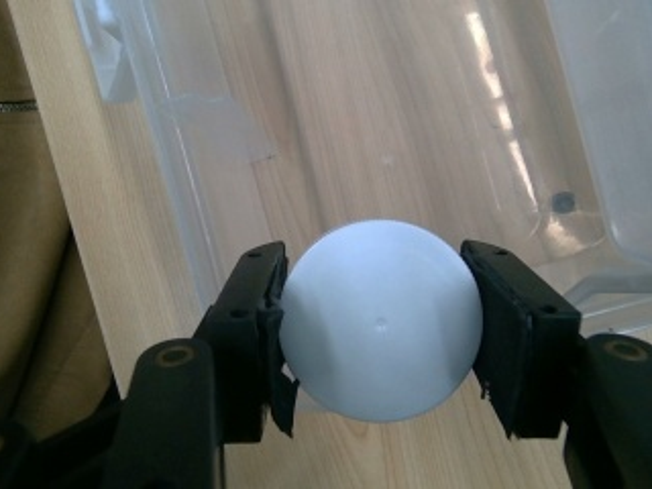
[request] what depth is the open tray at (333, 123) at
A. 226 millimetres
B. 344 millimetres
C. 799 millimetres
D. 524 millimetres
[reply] A. 226 millimetres
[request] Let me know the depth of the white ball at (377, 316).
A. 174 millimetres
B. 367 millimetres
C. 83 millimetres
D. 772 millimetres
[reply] C. 83 millimetres
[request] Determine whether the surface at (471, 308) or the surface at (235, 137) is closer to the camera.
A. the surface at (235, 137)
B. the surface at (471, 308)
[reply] B. the surface at (471, 308)
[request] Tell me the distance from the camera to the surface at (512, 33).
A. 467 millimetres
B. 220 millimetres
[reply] B. 220 millimetres
